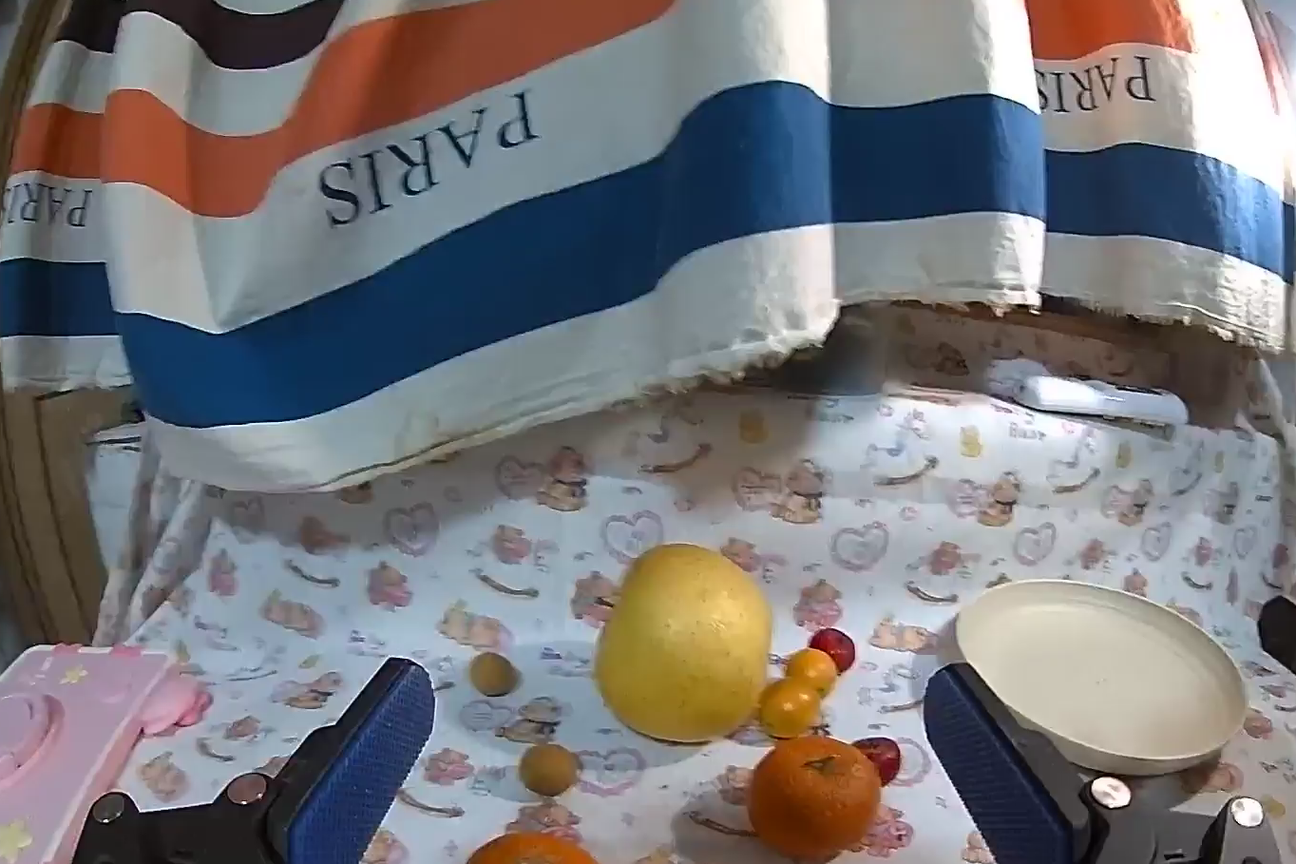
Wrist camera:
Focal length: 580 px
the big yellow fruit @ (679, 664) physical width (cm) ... 7
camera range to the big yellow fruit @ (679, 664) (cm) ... 22
